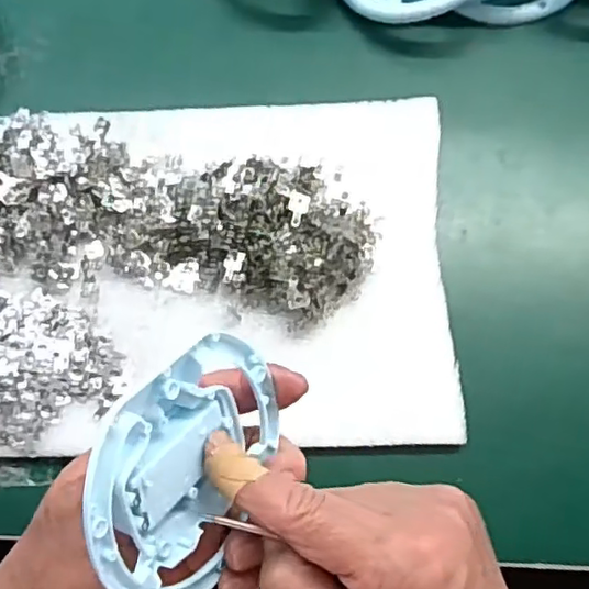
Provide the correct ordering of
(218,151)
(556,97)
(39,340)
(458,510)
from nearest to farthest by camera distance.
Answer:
(458,510) → (39,340) → (218,151) → (556,97)

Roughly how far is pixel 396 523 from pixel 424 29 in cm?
30.7

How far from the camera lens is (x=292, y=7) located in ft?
1.434

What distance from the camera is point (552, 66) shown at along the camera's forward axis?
439 millimetres

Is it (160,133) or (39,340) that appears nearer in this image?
(39,340)

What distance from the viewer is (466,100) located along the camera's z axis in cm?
42.5

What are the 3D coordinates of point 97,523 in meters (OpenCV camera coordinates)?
(-0.063, 0.073, 0.207)

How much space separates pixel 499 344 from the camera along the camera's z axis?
0.386m

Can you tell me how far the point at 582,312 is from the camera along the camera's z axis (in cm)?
39.0

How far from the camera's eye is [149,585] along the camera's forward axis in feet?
0.772

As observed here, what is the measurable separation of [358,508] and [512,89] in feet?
0.927

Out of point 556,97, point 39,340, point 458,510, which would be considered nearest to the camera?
point 458,510

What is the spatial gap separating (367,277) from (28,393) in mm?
184

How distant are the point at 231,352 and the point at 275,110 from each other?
0.603 feet

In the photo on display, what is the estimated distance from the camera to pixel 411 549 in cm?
22.8

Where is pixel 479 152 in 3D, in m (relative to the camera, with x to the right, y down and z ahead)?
(0.099, -0.075, 0.413)

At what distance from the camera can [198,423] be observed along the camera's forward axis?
25.8 centimetres

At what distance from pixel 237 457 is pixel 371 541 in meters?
0.058

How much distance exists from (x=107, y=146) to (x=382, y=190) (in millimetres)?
149

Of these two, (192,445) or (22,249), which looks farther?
(22,249)

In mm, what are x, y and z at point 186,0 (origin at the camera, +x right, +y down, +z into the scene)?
(-66, -169, 430)

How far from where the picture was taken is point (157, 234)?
364mm

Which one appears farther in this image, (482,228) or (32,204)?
(482,228)
